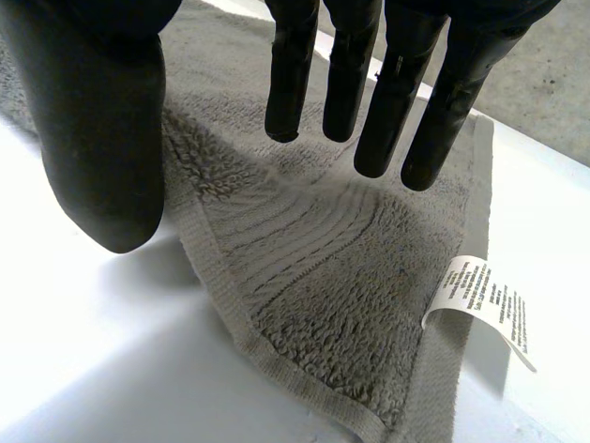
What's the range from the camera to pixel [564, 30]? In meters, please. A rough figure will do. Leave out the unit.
0.50
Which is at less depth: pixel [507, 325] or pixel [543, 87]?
pixel [507, 325]
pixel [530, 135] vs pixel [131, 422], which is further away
pixel [530, 135]
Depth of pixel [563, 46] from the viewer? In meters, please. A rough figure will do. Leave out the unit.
0.51
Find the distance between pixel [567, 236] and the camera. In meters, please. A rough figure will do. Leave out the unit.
0.28
